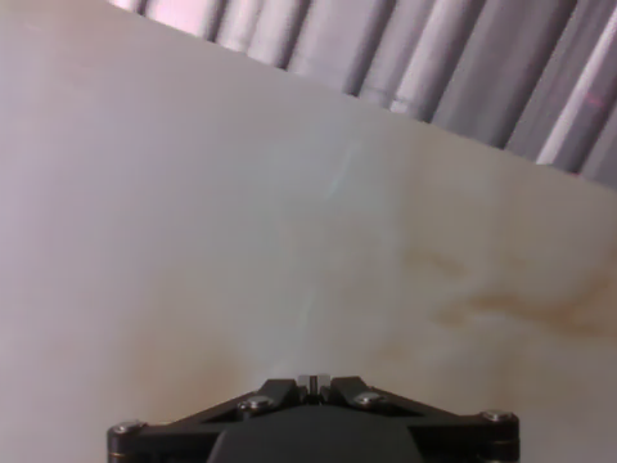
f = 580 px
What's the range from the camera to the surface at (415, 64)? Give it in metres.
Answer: 0.325 metres
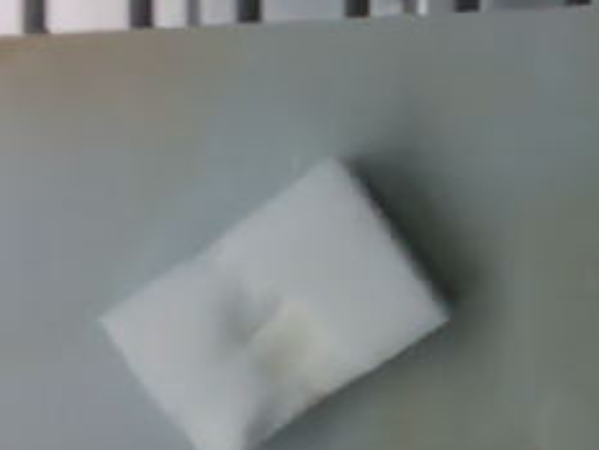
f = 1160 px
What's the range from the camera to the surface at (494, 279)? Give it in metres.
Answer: 0.415 metres
